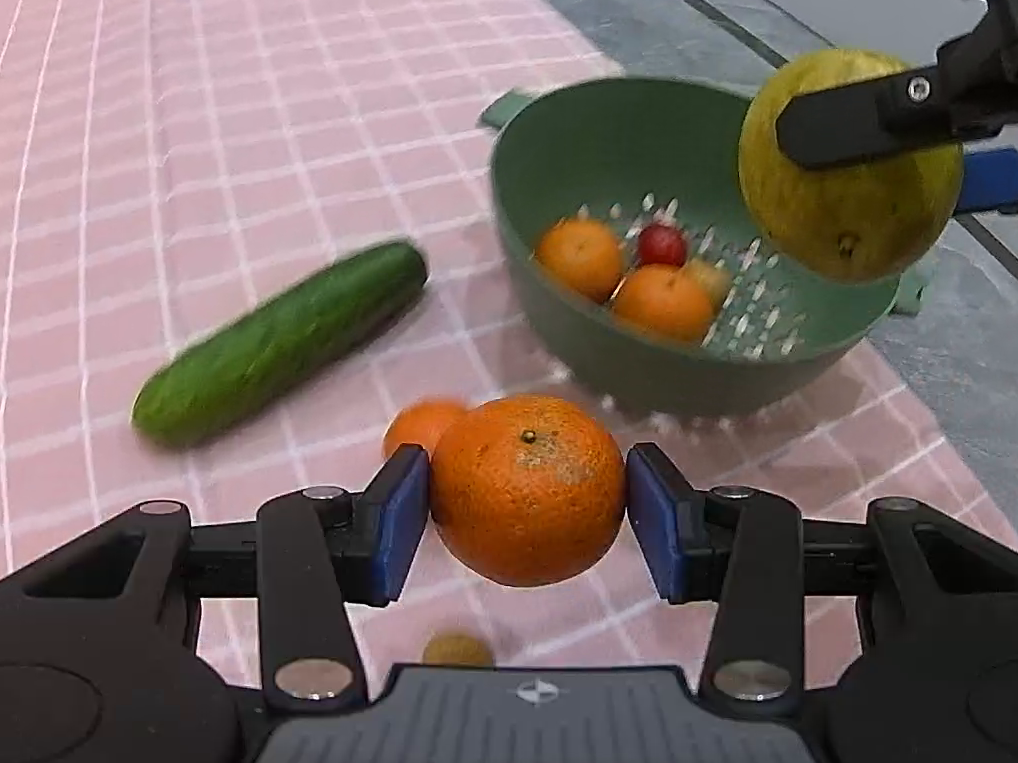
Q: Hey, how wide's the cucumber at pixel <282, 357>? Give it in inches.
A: 1.6 inches
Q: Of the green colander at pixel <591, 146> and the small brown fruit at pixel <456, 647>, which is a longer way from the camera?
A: the green colander
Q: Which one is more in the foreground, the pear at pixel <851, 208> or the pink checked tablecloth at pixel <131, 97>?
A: the pear
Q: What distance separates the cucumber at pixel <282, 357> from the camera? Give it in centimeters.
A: 30.8 centimeters
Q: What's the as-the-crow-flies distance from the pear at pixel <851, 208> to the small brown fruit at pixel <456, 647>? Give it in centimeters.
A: 19.7 centimeters
